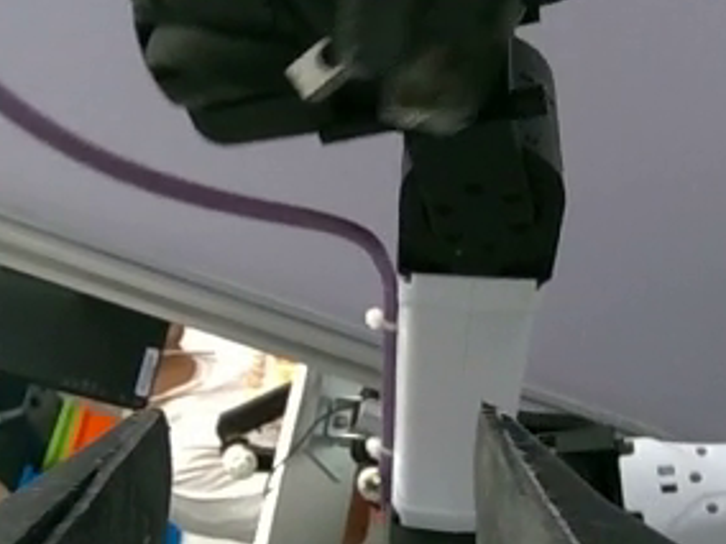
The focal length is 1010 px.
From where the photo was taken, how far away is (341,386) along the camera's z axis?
99.9cm

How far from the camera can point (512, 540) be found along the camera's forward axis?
0.346ft

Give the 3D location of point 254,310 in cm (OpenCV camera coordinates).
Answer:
(-8.0, 2.9, 74.0)

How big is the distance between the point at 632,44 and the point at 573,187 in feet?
0.37

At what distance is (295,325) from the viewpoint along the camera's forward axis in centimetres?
74.9

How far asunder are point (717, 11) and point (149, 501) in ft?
2.04

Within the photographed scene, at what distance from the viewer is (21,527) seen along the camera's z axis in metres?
0.10

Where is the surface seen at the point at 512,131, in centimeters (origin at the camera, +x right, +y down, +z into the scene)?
(4.7, -4.4, 32.1)

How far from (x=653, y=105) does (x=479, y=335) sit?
1.190ft

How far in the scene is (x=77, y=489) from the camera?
0.353 ft

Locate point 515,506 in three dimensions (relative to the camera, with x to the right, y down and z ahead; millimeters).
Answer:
(16, 25, 107)

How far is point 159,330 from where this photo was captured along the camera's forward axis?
0.87 meters

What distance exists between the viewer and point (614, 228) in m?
0.75

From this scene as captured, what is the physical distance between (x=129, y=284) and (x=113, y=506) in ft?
2.03

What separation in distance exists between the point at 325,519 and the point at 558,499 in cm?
94.1

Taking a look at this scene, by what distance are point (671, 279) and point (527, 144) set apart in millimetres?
483

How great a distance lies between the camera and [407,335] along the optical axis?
1.320 ft

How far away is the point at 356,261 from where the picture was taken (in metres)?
0.74
